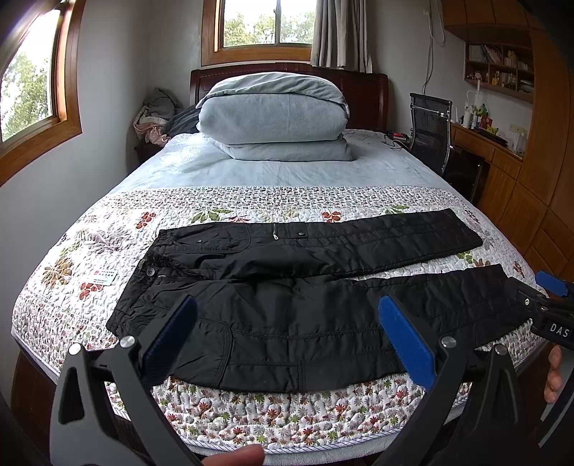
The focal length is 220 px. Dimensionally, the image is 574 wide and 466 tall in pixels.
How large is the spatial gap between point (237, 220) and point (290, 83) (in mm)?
808

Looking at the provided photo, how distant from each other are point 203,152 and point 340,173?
2.419 ft

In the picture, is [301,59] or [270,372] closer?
[270,372]

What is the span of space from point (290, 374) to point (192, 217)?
1.855ft

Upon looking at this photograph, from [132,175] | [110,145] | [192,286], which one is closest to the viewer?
[192,286]

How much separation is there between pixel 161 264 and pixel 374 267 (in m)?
0.495

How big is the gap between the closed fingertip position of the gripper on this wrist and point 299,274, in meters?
0.333

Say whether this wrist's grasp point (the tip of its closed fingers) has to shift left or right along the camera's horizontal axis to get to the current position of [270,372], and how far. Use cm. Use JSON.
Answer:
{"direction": "left", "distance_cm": 2.9}

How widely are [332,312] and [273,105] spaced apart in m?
0.950

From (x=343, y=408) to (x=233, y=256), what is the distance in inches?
14.79

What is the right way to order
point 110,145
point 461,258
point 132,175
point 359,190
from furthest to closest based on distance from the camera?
point 110,145 → point 132,175 → point 359,190 → point 461,258

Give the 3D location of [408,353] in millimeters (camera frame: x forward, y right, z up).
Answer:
(79, 54, -53)

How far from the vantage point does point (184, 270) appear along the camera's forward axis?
1.437 feet

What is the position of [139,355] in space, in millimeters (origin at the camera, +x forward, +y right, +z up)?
(62, -59, -47)

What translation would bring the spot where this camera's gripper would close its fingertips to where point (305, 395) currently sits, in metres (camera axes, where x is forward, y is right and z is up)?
(0.145, 0.025, -0.212)

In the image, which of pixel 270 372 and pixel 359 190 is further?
pixel 359 190

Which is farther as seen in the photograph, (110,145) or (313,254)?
(110,145)

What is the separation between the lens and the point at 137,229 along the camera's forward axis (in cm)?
59.5

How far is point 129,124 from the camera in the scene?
1.480 m

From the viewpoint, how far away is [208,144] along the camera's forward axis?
1147 millimetres

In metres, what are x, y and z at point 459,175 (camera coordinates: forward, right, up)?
(1.294, 1.326, 0.477)

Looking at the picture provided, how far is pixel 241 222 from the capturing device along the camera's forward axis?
65.6cm

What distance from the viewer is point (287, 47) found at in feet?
5.090

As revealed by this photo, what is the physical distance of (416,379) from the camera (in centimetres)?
6.7

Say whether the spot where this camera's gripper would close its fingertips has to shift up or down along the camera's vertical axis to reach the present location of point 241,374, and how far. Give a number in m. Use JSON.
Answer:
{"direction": "down", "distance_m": 0.170}

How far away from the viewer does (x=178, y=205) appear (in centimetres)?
72.2

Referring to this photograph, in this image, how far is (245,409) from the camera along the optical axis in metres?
0.253
